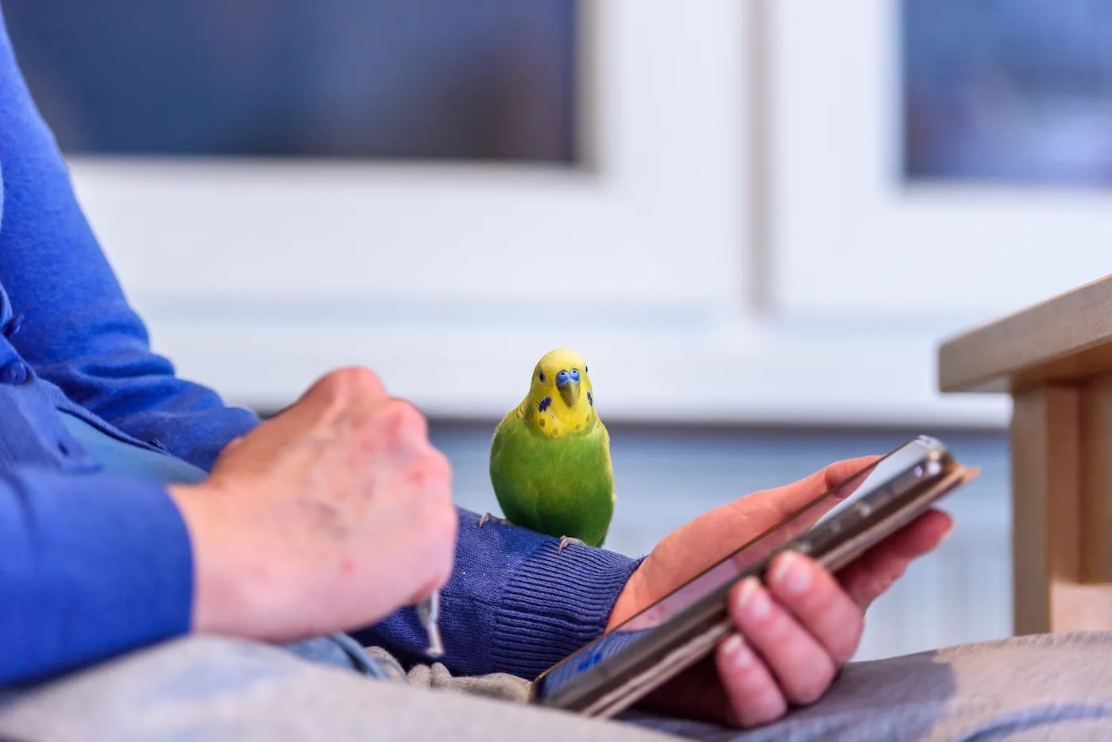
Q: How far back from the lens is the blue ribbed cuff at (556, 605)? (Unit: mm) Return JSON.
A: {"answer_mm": 544}
